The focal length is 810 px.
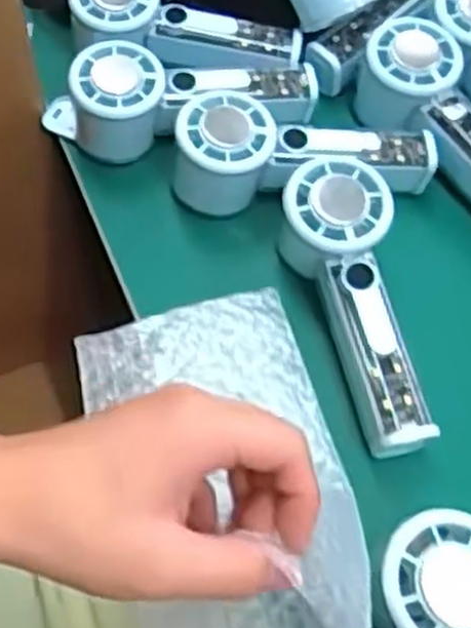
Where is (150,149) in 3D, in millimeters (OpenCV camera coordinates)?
(-55, -106, 511)

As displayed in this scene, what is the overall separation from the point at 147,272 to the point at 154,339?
6.7 centimetres

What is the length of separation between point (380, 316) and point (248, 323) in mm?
76

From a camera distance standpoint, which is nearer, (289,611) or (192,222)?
(289,611)

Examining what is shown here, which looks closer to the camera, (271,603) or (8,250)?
(271,603)

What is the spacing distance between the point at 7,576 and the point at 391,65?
36.0 cm

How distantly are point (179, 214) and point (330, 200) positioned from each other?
0.362ft

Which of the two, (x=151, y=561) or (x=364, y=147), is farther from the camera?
(x=364, y=147)

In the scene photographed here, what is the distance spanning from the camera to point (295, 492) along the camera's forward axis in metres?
0.330

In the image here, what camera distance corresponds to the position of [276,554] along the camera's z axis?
333mm

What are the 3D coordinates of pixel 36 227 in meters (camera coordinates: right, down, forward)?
(-0.145, -0.063, 0.577)

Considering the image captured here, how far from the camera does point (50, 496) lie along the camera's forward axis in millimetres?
305

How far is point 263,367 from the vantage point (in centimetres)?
45.9

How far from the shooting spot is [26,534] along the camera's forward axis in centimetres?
30.4

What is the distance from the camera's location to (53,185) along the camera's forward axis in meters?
0.558

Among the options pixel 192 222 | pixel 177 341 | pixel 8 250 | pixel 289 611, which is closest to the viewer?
pixel 289 611

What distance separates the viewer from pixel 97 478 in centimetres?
30.8

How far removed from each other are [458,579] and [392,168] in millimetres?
226

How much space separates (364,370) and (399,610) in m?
0.109

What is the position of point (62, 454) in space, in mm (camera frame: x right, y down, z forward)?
(-66, 52, 316)

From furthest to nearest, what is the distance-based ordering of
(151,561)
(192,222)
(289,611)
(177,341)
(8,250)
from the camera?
(8,250) > (192,222) > (177,341) > (289,611) > (151,561)

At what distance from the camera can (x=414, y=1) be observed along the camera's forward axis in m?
0.518

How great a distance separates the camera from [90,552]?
0.998 feet
